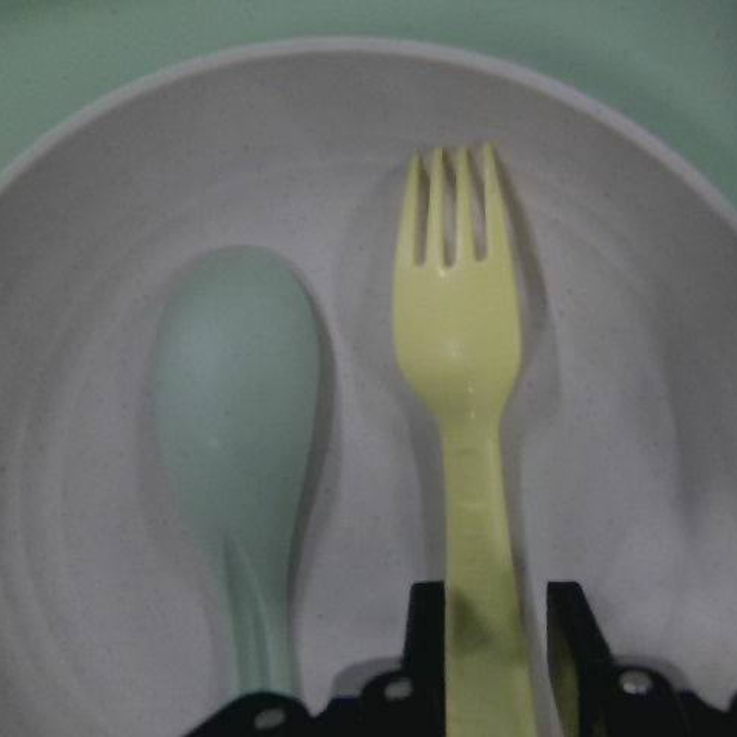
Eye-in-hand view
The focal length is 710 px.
> Would the gripper have to move left or right to meet the white plate near 682,461?
Right, as far as I can tell.
> How far away is the small yellow plastic fork near 455,307 from the hand's fingertips?
The fingertips are 2.9in from the small yellow plastic fork near 455,307.
> How far is the white plate near 682,461 displaced vertically from the end effector's aim, in the end effector frame?
1.5in up relative to the gripper axis.
